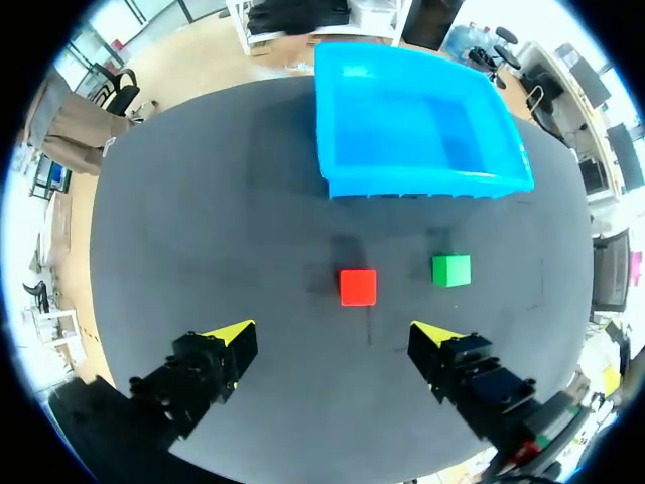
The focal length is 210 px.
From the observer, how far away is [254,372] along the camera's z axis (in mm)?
189

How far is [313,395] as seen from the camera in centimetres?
19.0

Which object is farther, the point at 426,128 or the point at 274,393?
the point at 426,128

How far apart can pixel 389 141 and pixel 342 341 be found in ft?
0.709

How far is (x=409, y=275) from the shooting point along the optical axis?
0.202 meters

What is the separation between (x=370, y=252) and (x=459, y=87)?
256 mm

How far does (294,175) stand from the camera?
207mm

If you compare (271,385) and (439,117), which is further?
(439,117)

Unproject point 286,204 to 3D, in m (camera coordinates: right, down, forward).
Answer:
(-0.045, -0.042, 0.205)

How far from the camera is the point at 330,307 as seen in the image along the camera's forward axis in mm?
198

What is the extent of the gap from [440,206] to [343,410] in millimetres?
256

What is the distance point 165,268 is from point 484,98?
1.479 feet

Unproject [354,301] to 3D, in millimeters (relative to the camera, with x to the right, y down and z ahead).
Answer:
(18, 46, 173)

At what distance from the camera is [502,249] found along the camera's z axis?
20.8cm

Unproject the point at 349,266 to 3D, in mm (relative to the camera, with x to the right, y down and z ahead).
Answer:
(16, 19, 202)

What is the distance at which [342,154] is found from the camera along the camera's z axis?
205 millimetres

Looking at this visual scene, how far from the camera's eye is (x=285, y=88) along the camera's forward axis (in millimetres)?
217

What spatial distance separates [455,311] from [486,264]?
70 millimetres

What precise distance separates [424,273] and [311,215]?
0.129 metres

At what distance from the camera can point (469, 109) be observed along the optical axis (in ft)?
0.683
